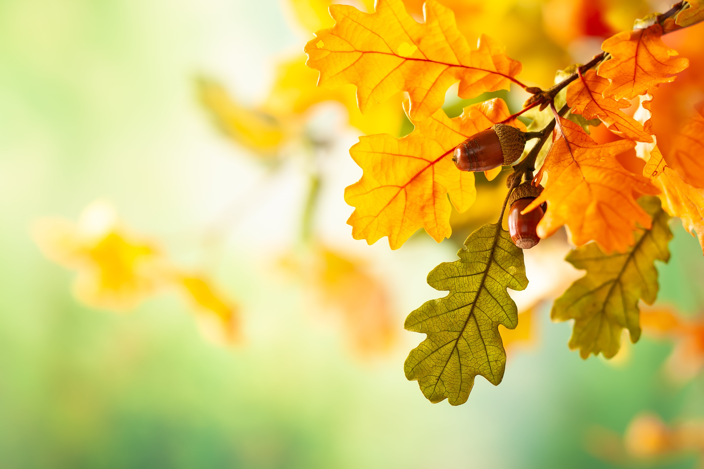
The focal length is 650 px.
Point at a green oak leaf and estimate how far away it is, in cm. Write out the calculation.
Position in the image: (467, 317)
Edges: (434, 401), (501, 228)
Apparent span = √((501 − 434)² + (401 − 228)²) = 186 px
True span ≈ 7.1 cm
Depth = focal length × true span / apparent span = 650 × 7.1 / 186 = 24.8 cm
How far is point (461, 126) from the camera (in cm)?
24.1
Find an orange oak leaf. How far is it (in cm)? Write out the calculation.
Position in the image: (417, 176)
Edges: (352, 234), (501, 99)
Apparent span = √((501 − 352)² + (234 − 99)²) = 201 px
True span ≈ 7.4 cm
Depth = focal length × true span / apparent span = 650 × 7.4 / 201 = 23.9 cm
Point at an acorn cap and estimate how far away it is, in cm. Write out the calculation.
Position in the image: (510, 142)
Edges: (503, 124), (515, 160)
Apparent span = √((515 − 503)² + (160 − 124)²) = 38 px
True span ≈ 1.3 cm
Depth = focal length × true span / apparent span = 650 × 1.3 / 38 = 22.2 cm
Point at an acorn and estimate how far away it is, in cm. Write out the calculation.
Position in the image: (490, 148)
Edges: (453, 161), (526, 136)
Apparent span = √((526 − 453)² + (161 − 136)²) = 77 px
True span ≈ 2.6 cm
Depth = focal length × true span / apparent span = 650 × 2.6 / 77 = 21.9 cm
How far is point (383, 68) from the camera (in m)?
0.241
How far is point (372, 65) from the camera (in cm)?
24.0
